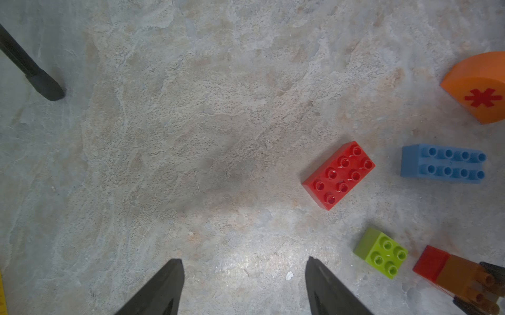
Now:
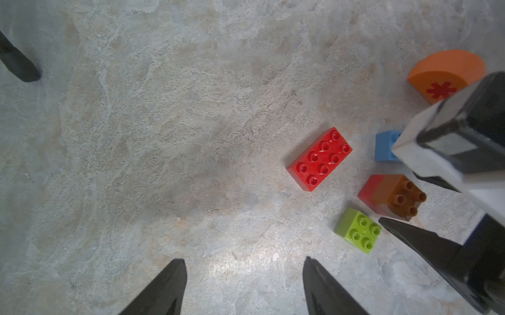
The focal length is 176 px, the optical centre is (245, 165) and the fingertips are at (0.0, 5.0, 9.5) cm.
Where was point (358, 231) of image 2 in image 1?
[381, 255]
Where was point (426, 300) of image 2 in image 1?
out of view
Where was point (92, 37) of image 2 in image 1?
[110, 54]
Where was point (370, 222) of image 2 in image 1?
[395, 245]
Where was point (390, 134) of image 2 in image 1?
[419, 147]
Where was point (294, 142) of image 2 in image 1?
[310, 156]
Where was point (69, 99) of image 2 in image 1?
[90, 115]
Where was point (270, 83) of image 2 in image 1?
[285, 94]
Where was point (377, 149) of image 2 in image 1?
[403, 163]
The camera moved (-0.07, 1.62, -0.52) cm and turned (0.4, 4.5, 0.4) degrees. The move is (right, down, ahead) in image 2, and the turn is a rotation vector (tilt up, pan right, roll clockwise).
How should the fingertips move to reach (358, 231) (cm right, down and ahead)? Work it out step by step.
Same point in image 1: (381, 255)
Lens distortion: small, but non-square pixels can throw off triangulation
Estimated depth ≈ 18.3 cm
Right of the camera ≈ 11.8 cm
Down from the camera ≈ 6.5 cm
Offset = (right, down, depth) − fingertips = (11.8, 6.5, 18.3) − (0.0, 5.0, 9.5) = (11.8, 1.5, 8.8) cm
Between the fingers? no
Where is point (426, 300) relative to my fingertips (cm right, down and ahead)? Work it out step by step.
Same point in image 1: out of view, so can't triangulate
Estimated depth ≈ 20.5 cm
Right of the camera ≈ 21.2 cm
Down from the camera ≈ 14.8 cm
Offset = (right, down, depth) − fingertips = (21.2, 14.8, 20.5) − (0.0, 5.0, 9.5) = (21.2, 9.8, 11.0) cm
Between the fingers? no
